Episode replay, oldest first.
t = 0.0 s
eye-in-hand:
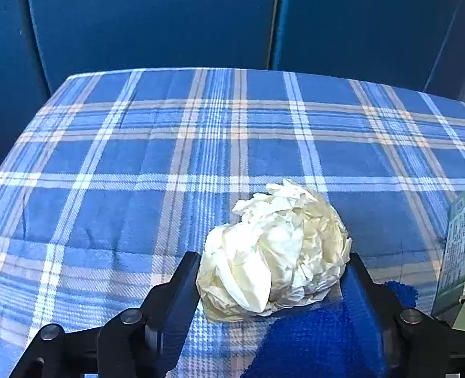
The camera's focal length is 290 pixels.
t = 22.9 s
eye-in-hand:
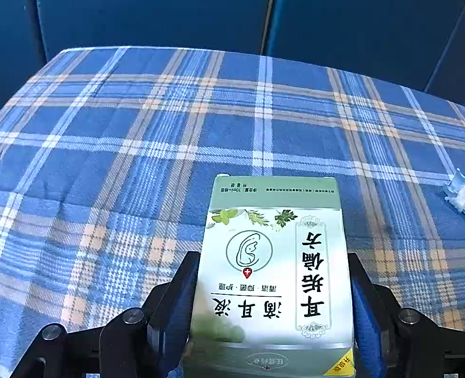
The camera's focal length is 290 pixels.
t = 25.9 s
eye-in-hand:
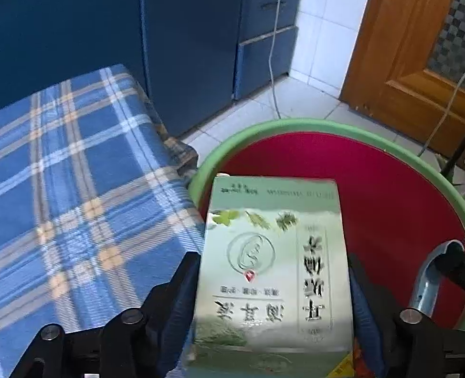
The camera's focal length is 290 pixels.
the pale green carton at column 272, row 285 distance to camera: 9.6 cm.
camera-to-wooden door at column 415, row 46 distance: 81.6 cm.
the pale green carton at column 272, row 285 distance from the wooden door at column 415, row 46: 110.4 cm.
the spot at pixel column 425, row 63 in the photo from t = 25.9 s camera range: 83.5 cm.
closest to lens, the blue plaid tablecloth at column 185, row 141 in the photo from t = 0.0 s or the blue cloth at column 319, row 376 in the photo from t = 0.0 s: The blue cloth.
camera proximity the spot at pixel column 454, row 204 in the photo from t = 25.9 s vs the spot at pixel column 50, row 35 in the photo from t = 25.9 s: The spot at pixel column 454, row 204 in the photo from t = 25.9 s.
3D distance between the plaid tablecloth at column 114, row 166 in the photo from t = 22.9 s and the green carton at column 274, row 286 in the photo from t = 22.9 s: 12.1 cm.
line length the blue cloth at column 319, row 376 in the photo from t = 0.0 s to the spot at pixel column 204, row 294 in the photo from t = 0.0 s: 5.1 cm.
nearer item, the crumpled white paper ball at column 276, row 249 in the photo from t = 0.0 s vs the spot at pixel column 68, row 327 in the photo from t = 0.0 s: The crumpled white paper ball at column 276, row 249 in the photo from t = 0.0 s.
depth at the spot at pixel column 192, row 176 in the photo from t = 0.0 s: 17.9 cm.
